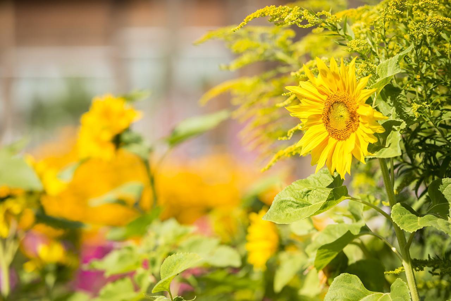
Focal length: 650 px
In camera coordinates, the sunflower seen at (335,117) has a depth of 707 millimetres.
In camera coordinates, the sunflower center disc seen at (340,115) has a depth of 704 millimetres.
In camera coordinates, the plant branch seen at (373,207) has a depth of 726 millimetres.
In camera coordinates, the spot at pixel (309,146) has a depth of 707 millimetres.
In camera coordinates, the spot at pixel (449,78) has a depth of 771 millimetres.
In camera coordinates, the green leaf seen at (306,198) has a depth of 709 millimetres.
